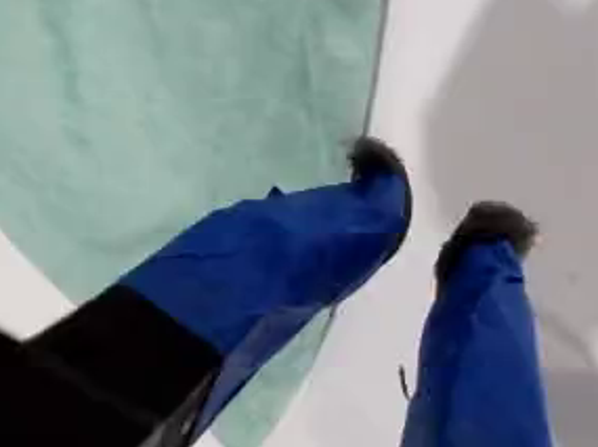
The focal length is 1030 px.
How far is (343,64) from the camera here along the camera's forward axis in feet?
0.93

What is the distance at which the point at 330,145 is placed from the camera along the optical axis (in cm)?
29.2

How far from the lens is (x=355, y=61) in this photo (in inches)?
11.05

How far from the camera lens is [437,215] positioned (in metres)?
0.28

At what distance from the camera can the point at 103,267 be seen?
1.176 feet

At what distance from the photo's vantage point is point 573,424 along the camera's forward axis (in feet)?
0.89

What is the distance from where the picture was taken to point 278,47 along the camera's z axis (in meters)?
0.30
